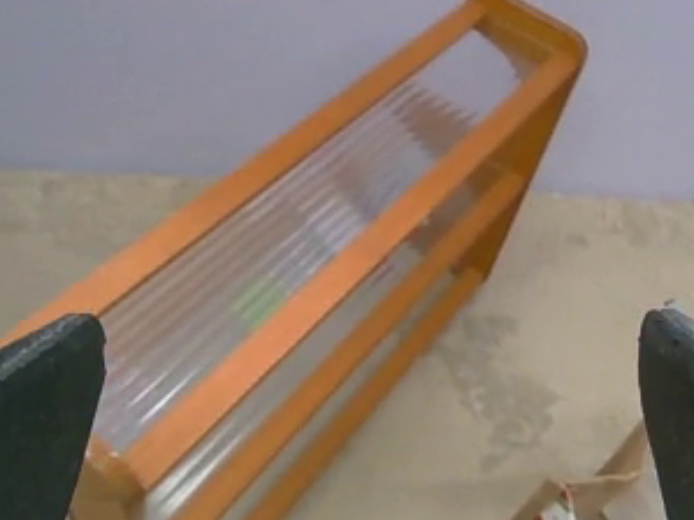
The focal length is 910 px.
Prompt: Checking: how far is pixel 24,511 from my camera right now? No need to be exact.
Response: Around 12 cm.

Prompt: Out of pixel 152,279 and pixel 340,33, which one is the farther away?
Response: My answer is pixel 340,33.

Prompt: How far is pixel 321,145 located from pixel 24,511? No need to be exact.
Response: Straight line: 46 cm.

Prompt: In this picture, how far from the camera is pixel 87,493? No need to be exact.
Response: 41 cm from the camera.

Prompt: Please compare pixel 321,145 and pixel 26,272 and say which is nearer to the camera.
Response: Looks like pixel 321,145.

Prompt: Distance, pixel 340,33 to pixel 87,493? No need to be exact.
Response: I get 53 cm.

